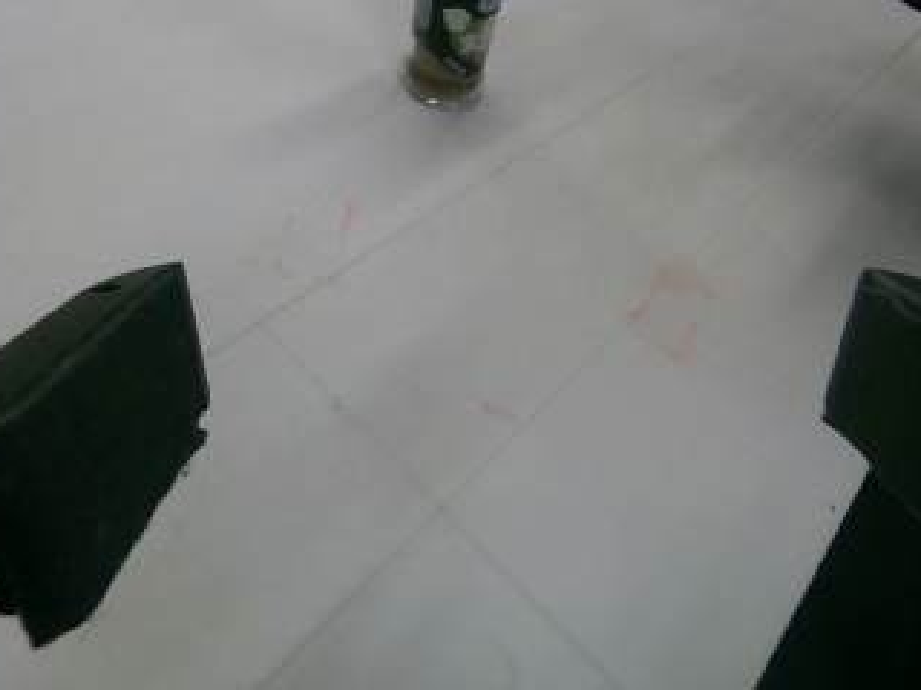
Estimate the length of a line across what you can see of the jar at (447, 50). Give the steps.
True size ≈ 3.5 cm
Edges: (413, 45), (487, 56)
Size in pixels = √((487 − 413)² + (56 − 45)²) = 75 px
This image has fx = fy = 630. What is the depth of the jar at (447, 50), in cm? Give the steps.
Depth = focal length × true size ÷ size in pixels = 630 × 3.5 ÷ 75 = 29.4 cm
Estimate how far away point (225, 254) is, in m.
0.234
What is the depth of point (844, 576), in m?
0.219
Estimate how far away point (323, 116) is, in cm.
28.4
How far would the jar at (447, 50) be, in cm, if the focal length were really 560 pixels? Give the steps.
Depth = focal length × true size ÷ size in pixels = 560 × 3.5 ÷ 75 = 26.1 cm
